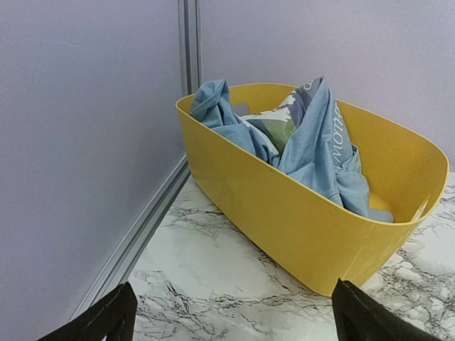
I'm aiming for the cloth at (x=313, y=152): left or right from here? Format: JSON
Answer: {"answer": "right"}
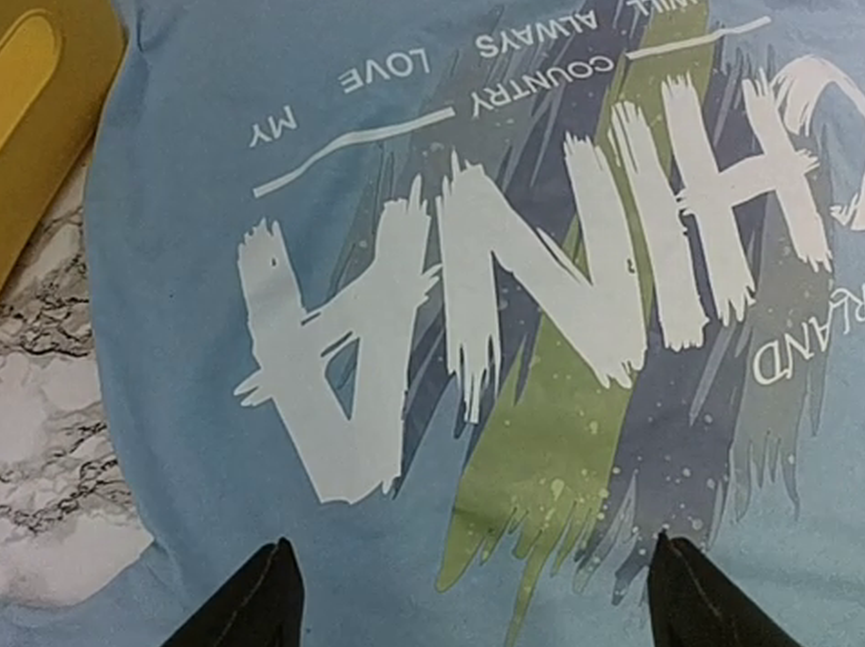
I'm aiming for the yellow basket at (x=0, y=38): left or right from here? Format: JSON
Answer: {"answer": "left"}
